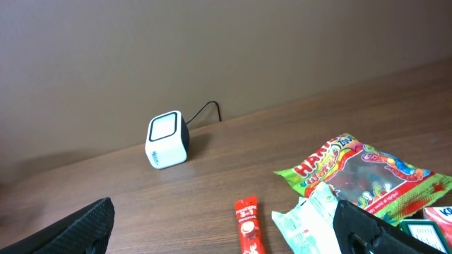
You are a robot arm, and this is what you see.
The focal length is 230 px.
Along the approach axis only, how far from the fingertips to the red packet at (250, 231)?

12.9 centimetres.

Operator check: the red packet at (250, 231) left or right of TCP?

Right.

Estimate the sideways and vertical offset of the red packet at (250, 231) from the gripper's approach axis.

Right 3.2 centimetres, then down 16.2 centimetres.

